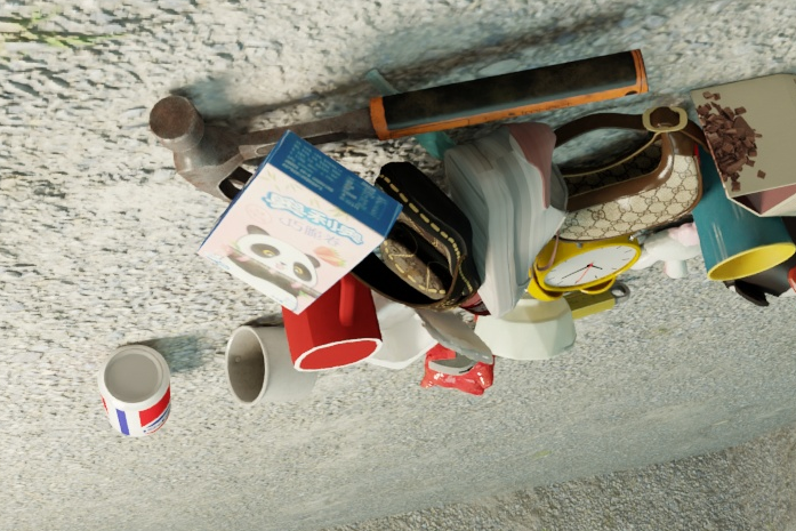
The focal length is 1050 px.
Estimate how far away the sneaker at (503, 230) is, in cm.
83.4
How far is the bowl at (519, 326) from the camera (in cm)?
117.8
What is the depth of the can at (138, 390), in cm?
111.2
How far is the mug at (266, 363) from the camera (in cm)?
112.3
